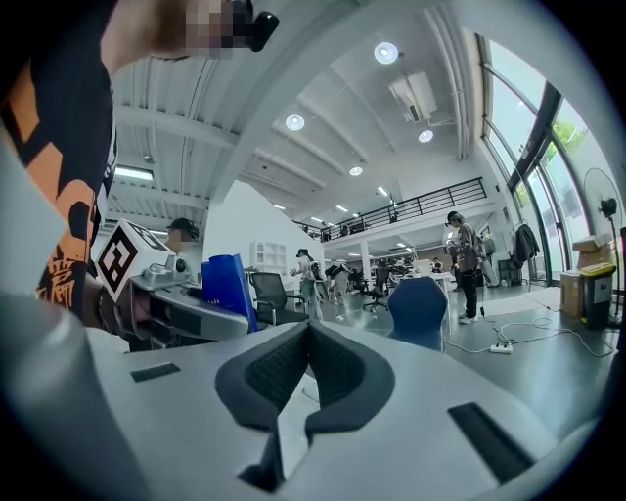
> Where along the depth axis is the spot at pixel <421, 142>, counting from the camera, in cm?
430.0cm.
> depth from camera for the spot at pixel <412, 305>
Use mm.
971mm.
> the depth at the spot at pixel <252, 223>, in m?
3.718m.
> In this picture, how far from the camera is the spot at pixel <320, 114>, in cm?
390.0cm.
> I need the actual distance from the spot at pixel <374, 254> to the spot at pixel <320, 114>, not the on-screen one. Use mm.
6212mm.
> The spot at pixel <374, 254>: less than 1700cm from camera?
Yep.
